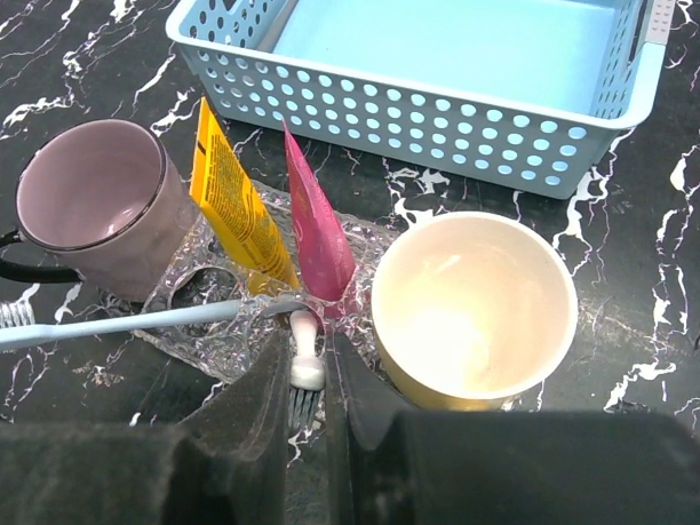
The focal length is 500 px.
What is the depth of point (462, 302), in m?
0.227
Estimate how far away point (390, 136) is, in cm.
33.3
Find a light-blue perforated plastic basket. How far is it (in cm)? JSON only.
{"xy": [418, 85], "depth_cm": 27.9}
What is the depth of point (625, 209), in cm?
32.1
